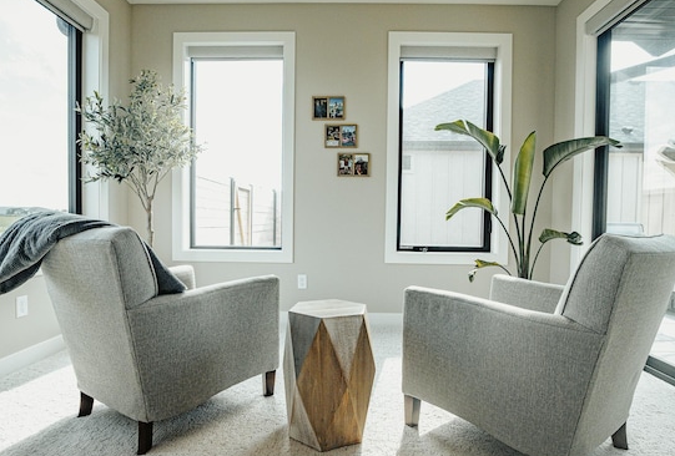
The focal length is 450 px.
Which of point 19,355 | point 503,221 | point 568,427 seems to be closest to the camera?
point 568,427

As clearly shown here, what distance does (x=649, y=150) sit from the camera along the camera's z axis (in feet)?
8.49

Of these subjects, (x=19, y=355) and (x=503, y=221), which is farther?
(x=503, y=221)

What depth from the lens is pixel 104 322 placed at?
1.64m

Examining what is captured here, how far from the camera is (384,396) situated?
2.18m

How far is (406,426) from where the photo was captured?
73.0 inches

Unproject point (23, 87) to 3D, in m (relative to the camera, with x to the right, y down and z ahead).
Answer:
(-1.86, -0.83, 2.78)

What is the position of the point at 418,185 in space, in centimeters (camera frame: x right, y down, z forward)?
(69, -36, 377)

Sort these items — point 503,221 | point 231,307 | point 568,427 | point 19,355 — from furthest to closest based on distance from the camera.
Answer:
point 503,221, point 19,355, point 231,307, point 568,427

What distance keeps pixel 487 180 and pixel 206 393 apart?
2.81 m

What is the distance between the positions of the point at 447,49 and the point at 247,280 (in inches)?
105

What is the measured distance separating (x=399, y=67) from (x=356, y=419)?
2.88m

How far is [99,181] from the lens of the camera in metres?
3.35

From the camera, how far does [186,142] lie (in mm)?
3184

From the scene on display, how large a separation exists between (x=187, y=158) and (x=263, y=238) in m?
1.00

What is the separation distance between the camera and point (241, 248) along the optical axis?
3.84 m

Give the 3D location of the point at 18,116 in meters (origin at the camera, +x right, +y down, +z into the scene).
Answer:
(-1.87, -0.65, 2.74)

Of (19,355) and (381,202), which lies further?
(381,202)

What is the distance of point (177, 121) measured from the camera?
10.1 feet

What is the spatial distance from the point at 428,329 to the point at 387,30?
108 inches

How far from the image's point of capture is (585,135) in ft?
10.3

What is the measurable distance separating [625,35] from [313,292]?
2.83 meters

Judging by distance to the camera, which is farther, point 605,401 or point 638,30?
point 638,30
